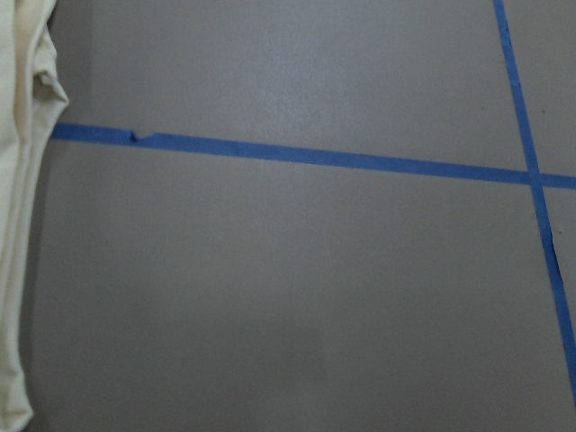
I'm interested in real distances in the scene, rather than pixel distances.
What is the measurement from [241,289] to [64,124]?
0.13 metres

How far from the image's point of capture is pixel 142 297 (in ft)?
0.68

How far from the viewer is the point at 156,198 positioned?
223mm

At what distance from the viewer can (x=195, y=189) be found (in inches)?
9.06

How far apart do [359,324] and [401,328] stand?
0.084ft

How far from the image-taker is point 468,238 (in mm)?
265

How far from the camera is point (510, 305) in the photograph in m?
0.26

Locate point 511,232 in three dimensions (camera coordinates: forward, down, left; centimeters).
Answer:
(27.5, 1.2, -14.7)

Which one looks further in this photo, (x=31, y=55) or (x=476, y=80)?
(x=476, y=80)

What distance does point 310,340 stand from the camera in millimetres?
221

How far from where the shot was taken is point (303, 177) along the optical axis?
0.817 ft

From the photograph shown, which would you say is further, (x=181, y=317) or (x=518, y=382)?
(x=518, y=382)

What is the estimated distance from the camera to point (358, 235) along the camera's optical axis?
0.25m

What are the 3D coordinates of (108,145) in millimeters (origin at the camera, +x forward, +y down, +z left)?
(225, -38, 98)

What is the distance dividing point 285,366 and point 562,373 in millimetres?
174

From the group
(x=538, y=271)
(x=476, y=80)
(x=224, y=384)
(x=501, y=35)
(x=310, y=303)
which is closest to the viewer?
(x=224, y=384)

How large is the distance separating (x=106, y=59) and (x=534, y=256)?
0.29m

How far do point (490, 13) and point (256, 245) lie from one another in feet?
0.91

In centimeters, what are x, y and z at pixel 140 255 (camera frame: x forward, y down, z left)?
(21.2, 2.1, 7.6)

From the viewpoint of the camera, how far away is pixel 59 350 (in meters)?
0.19

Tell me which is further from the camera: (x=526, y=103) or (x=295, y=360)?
(x=526, y=103)

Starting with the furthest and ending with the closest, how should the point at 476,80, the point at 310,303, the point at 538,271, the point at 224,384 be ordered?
the point at 476,80, the point at 538,271, the point at 310,303, the point at 224,384

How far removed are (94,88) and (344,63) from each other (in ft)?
0.52
